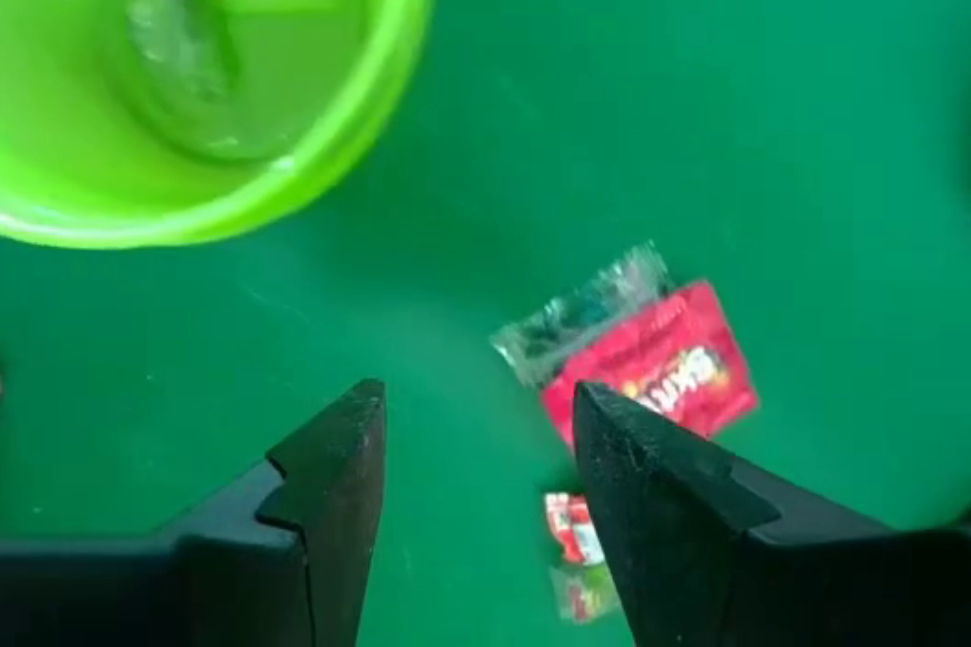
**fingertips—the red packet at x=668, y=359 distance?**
Around 16.6 centimetres to the red packet at x=668, y=359.

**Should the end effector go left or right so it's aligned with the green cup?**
That's left.

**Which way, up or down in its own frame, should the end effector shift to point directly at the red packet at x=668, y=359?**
You'd move down.

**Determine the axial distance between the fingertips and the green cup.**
Estimated 8.6 centimetres.

